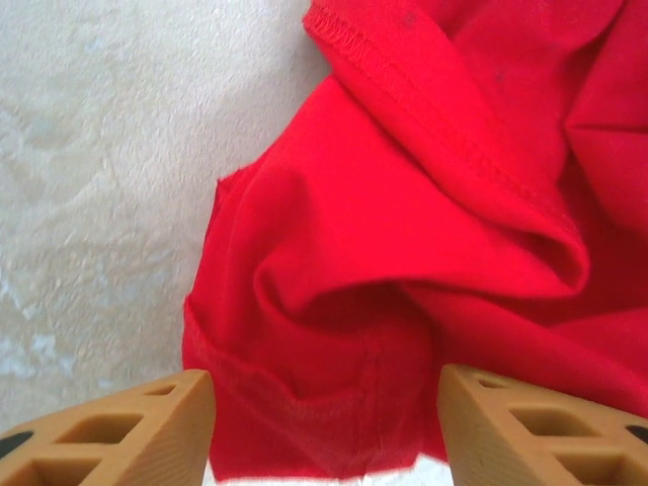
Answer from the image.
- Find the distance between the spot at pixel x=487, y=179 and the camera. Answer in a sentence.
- It's 0.086 m away.
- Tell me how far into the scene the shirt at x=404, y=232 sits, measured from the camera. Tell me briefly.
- Roughly 0.082 m.
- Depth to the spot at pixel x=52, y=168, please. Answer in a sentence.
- I'd estimate 0.113 m.
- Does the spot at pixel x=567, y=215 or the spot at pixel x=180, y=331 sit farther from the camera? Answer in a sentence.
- I think the spot at pixel x=180, y=331.
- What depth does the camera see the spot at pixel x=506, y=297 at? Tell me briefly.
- 0.084 m or so.
